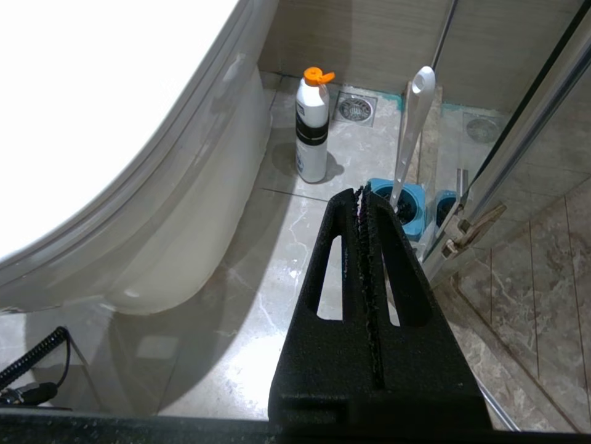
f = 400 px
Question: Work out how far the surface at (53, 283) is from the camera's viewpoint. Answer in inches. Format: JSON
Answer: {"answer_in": 14.4}

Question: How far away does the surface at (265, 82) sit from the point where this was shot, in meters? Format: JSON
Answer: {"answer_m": 0.985}

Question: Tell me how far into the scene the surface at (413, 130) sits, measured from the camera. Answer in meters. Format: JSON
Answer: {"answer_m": 0.471}

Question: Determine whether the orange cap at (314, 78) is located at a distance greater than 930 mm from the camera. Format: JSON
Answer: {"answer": false}

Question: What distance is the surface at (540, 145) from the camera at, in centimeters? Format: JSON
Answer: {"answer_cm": 29.5}

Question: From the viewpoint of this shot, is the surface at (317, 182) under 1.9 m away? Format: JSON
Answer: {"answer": true}

